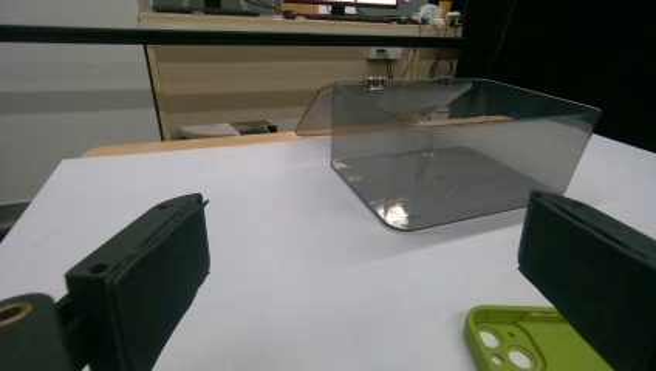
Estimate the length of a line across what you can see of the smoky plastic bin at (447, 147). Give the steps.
True size ≈ 26.0 cm
Edge pixels: (331, 157), (583, 150)
Apparent size = √((583 - 331)² + (157 - 150)²) = 252 px
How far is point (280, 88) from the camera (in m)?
1.484
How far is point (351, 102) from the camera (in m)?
0.327
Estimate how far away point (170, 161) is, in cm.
40.3
